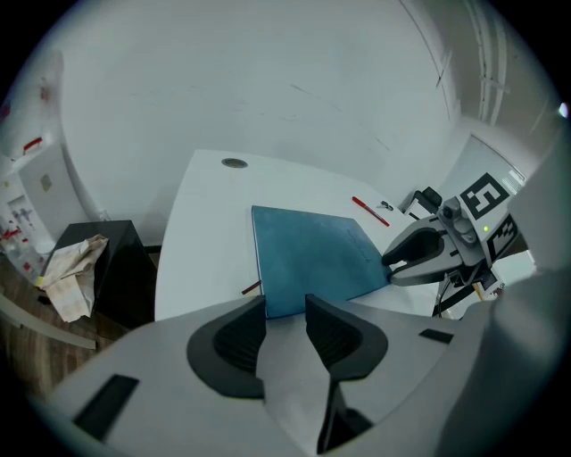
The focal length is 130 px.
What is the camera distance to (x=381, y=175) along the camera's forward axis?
1090 mm

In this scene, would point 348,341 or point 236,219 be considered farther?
point 236,219

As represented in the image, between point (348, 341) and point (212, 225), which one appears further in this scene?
point (212, 225)

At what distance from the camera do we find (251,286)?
12.0cm

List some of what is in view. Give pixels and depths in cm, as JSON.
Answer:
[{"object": "thin dark red strip", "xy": [252, 288], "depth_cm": 11.9}]

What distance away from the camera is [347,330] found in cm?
5.9

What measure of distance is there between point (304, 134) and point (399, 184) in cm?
150.2

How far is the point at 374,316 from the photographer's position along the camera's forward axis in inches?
2.44

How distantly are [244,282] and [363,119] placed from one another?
1049mm

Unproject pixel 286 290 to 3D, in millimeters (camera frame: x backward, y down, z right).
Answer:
(-126, 61, 2)

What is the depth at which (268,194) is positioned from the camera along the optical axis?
0.257 m

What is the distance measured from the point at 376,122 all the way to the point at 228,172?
1038 mm

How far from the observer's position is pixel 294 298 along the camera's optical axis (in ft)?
0.403

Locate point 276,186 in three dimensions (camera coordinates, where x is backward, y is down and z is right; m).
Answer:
(-0.290, -0.092, -0.020)

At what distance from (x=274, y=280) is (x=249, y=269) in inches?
1.11

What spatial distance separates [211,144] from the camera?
19.77 inches

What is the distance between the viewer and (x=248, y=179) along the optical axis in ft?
0.905

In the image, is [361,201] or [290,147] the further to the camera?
[290,147]
